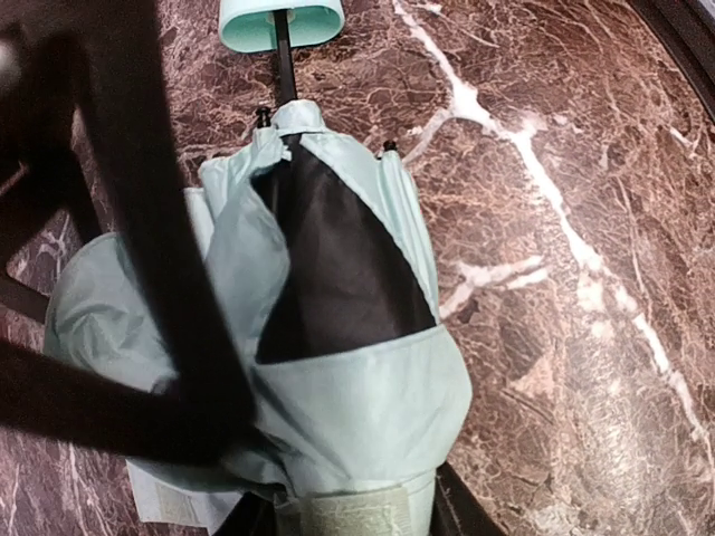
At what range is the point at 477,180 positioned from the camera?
0.420ft

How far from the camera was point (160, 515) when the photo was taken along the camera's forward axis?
0.134 meters

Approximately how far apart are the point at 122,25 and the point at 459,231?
0.115 meters

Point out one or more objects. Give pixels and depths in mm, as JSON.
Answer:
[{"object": "umbrella", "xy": [335, 335], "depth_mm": 62}]

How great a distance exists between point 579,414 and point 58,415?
0.137 m

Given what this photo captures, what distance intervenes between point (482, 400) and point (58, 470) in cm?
22.3

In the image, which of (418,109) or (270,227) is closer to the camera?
(270,227)

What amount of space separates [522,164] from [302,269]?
10.1cm

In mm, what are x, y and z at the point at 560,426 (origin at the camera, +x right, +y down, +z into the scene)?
(71, 52, 107)

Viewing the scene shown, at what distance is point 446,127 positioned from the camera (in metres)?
0.134

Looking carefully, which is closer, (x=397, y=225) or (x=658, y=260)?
(x=397, y=225)

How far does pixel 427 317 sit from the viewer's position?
0.071 m

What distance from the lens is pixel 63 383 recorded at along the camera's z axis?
0.037 meters

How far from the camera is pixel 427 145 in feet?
0.441

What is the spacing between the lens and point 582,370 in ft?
0.357

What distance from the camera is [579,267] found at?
0.376 feet

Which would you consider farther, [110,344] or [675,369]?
[675,369]

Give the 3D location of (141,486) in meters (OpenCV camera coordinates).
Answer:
(-0.094, 0.099, 0.138)
